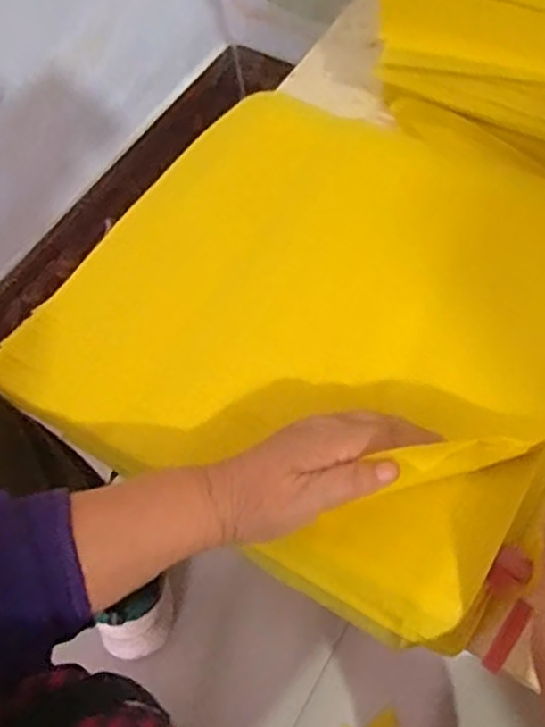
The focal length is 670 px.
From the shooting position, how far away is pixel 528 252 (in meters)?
0.48

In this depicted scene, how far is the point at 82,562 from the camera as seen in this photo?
342 mm

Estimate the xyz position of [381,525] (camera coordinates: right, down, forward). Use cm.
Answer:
(6.4, 9.4, 38.6)

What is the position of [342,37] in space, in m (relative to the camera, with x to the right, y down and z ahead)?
(0.072, -0.326, 0.676)

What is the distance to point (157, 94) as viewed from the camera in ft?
3.46

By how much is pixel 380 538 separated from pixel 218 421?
0.13 metres

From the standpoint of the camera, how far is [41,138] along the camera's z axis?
3.005 ft

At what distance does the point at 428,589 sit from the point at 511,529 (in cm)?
6.1

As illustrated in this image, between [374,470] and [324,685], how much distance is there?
507mm

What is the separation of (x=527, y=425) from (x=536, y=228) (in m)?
0.17

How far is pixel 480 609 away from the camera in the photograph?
37.1 cm

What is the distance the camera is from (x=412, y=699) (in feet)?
2.42

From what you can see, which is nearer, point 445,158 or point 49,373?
point 49,373

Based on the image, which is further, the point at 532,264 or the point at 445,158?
the point at 445,158

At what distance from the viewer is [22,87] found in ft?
2.82

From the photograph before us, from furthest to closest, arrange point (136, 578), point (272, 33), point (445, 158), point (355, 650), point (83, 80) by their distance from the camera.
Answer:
point (272, 33) > point (83, 80) > point (355, 650) > point (445, 158) > point (136, 578)

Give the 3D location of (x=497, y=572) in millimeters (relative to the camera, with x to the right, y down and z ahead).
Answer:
(128, 119, 371)

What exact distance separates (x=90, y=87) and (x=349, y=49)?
0.43 metres

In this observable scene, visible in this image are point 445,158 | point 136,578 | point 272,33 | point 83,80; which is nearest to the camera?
point 136,578

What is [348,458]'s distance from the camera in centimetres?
36.5

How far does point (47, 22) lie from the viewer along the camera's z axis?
0.85m

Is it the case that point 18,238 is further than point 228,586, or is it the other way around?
point 18,238

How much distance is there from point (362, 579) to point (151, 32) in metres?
0.89
